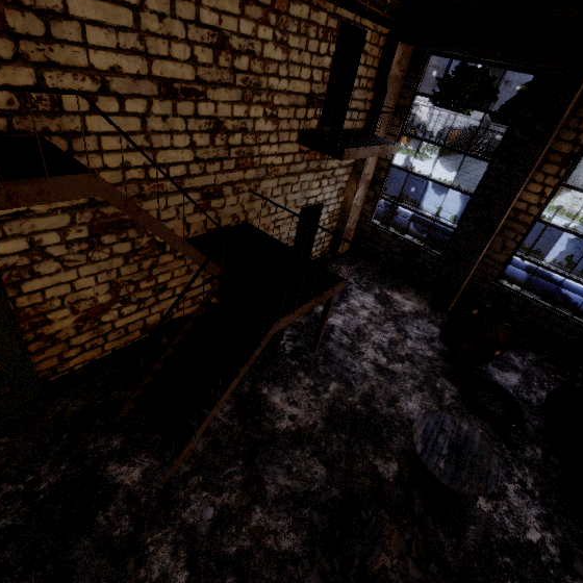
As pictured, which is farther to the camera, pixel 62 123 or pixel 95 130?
pixel 95 130

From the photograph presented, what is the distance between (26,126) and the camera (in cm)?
427

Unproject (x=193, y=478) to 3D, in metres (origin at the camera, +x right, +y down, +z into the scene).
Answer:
(-1.60, 3.05, 5.37)

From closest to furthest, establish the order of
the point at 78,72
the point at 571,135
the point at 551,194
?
the point at 78,72 → the point at 571,135 → the point at 551,194

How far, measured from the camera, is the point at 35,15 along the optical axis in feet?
12.7

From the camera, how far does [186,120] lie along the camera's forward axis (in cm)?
584

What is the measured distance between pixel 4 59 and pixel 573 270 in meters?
22.3

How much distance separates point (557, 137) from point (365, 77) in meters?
5.00

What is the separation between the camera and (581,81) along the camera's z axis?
6.89 metres

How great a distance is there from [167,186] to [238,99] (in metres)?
2.17

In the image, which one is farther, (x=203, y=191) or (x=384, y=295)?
(x=384, y=295)

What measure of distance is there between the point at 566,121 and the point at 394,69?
14.5ft

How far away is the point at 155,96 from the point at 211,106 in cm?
110

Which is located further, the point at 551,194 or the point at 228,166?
the point at 551,194

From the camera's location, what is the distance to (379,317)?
9.97 meters

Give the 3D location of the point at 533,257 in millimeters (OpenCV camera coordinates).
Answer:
(12830, -1777, 17588)

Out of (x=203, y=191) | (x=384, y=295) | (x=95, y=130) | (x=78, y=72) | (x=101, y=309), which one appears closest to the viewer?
(x=78, y=72)

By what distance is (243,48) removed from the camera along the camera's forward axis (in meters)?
5.98

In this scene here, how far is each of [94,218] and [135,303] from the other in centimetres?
207

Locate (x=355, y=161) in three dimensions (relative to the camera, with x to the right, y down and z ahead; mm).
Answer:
(2068, -4171, 10843)

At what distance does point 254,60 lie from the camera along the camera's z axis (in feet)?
20.6

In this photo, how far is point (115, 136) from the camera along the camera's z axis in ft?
16.8

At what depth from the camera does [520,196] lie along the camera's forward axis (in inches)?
354
